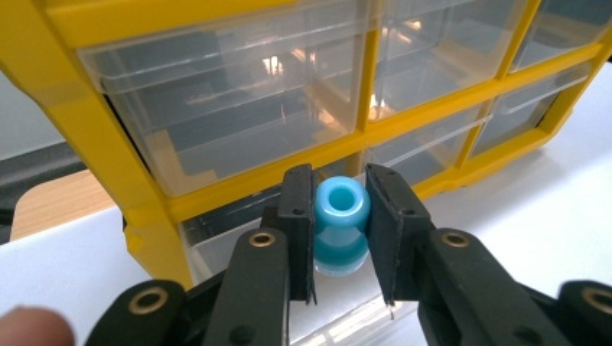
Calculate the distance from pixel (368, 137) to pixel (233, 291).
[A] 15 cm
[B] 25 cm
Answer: A
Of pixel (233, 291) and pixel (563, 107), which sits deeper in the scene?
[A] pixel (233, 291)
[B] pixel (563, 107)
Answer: B
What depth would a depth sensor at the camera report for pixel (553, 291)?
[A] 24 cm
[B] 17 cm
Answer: A
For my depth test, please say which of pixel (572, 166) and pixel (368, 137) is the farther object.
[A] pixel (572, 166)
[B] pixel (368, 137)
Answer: A
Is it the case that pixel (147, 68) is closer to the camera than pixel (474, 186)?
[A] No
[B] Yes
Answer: B
